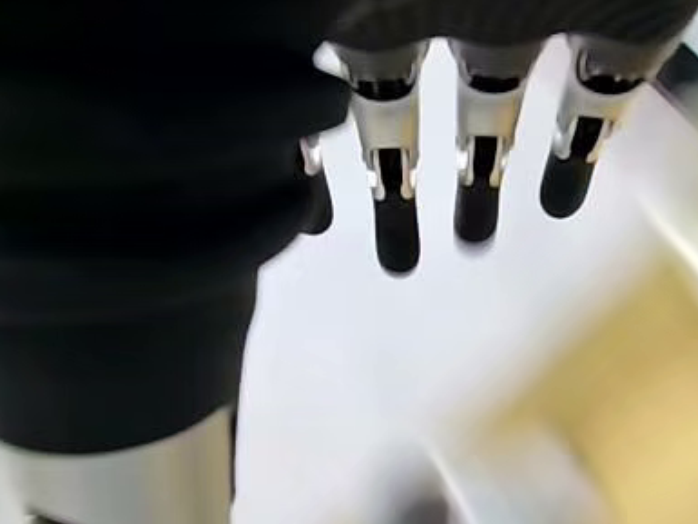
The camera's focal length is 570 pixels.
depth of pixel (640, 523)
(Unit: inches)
about 13.5 in

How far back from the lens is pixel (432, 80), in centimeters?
about 44.1 cm

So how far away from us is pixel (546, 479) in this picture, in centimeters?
about 37.5 cm

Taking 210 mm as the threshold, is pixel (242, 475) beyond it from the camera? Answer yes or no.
yes

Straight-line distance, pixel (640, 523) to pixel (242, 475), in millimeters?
about 337 mm

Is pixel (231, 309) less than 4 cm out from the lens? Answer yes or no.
no

